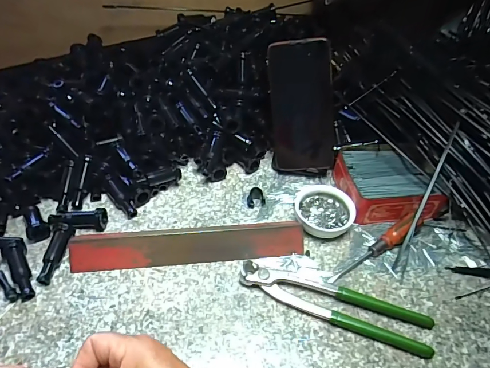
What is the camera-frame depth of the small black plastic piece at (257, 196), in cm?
46.8
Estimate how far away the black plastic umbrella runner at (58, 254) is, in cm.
39.7
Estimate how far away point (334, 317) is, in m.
0.368
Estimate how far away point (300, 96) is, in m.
0.472
